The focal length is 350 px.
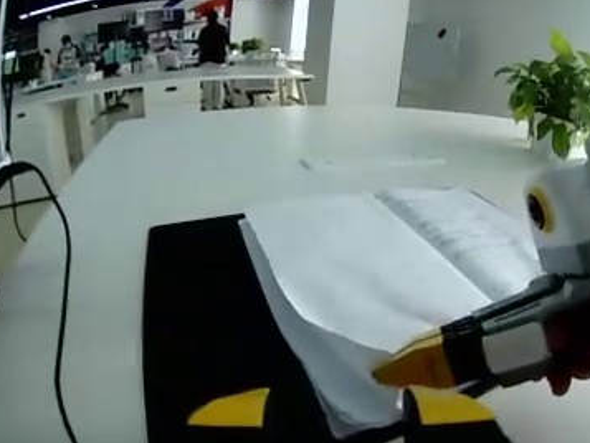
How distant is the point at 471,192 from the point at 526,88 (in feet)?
1.757

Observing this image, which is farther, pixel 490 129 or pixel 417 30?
pixel 417 30

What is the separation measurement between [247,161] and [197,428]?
569 mm

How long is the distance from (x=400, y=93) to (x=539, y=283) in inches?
158.05

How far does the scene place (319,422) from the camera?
19.3 cm

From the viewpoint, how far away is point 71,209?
453mm

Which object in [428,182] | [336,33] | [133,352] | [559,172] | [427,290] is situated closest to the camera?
[559,172]

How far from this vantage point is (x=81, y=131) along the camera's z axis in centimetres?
271.6

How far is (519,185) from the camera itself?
1.892ft

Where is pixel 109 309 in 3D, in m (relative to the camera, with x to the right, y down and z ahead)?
(-0.172, 0.078, 0.279)

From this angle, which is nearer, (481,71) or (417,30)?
(481,71)

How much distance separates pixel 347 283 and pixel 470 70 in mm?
3307

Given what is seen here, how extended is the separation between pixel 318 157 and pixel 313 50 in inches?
104.78

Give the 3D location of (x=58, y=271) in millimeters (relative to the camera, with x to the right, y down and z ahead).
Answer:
(-268, 52, 322)

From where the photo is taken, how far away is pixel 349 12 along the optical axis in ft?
8.186

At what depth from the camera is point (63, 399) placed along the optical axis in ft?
0.625

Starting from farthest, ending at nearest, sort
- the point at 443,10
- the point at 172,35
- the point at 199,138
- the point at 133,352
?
the point at 172,35, the point at 443,10, the point at 199,138, the point at 133,352

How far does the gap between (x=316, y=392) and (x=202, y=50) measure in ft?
15.395

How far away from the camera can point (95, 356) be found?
23.1 cm

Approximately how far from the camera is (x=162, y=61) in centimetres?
302.8

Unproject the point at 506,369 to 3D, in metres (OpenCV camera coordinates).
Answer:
(0.102, 0.073, 0.136)

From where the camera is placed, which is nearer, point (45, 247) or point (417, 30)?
point (45, 247)

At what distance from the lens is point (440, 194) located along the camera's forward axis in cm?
49.0
